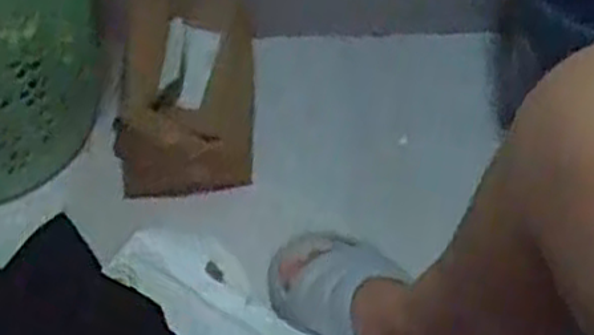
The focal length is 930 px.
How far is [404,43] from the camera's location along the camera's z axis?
1.190 m

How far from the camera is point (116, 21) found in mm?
1116

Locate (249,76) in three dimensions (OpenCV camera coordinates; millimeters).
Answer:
(-59, -112, 1145)

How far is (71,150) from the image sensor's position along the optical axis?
3.474 ft

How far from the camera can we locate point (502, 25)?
4.318 feet

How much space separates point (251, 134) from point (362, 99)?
0.480 ft

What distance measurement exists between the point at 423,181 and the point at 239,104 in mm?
241

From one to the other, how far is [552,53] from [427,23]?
23.4cm

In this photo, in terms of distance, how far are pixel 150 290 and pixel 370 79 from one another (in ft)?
1.475

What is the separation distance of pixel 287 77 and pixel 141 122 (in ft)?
0.893

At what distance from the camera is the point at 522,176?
0.467 metres

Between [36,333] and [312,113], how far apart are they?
48.0 cm

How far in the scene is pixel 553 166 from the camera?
0.449 metres

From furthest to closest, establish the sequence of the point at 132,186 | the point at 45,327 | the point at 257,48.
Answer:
the point at 257,48
the point at 132,186
the point at 45,327

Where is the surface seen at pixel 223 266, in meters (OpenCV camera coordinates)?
(-0.071, 0.096, 0.900)

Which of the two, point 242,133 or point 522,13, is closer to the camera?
point 242,133

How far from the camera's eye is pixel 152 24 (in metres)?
1.136

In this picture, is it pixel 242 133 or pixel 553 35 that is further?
pixel 553 35

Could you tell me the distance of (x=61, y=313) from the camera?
0.810 meters

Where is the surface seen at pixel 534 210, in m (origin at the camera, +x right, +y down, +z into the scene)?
(0.116, 0.021, 0.453)

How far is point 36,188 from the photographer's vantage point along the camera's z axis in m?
1.089

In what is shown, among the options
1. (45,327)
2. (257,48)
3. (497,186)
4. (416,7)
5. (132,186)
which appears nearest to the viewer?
(497,186)
